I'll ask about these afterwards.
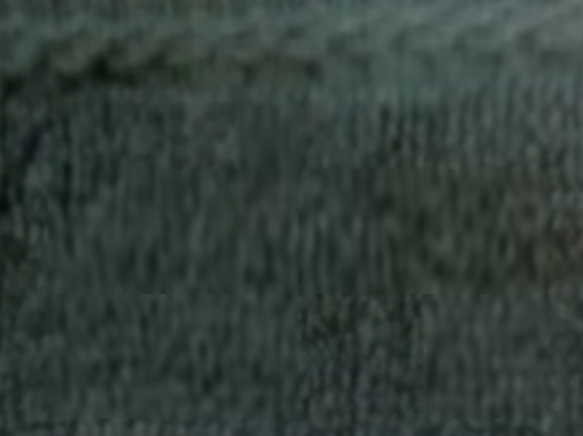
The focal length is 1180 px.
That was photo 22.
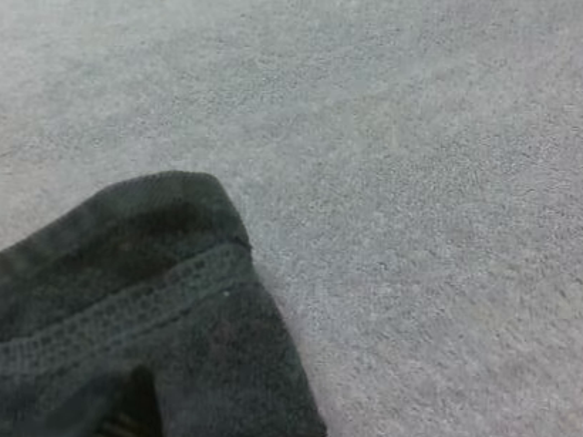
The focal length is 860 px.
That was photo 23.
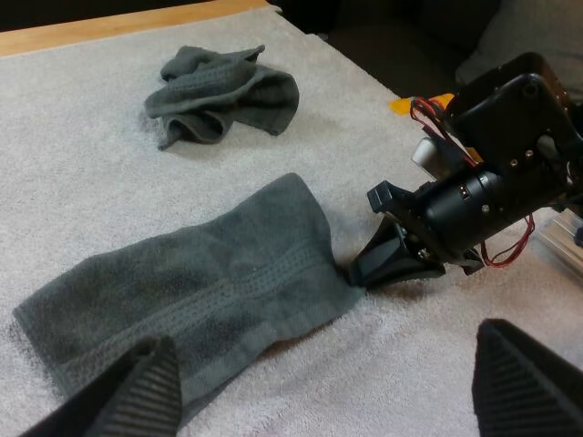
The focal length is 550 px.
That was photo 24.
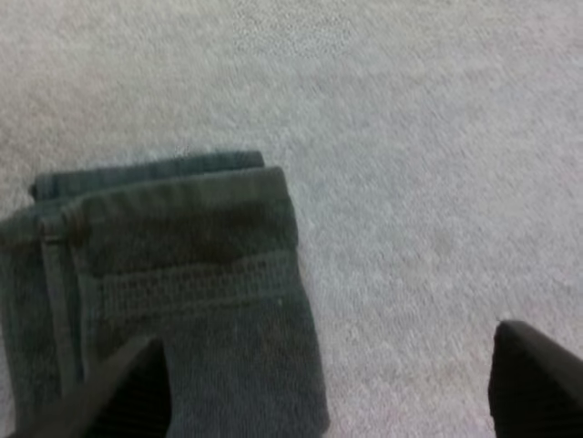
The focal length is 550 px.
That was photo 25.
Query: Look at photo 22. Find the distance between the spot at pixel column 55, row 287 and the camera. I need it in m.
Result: Roughly 0.119 m from the viewpoint.
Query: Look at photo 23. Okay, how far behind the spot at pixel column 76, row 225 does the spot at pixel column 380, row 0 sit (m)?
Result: About 0.147 m further away.
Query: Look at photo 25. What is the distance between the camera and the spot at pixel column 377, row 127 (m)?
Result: Depth: 0.357 m.
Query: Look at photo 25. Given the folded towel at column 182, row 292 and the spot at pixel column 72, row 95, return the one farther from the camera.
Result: The spot at pixel column 72, row 95 is further.
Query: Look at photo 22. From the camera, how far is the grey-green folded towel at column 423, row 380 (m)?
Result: Close to 0.114 m.
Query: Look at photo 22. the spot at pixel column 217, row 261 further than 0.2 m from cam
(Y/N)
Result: N
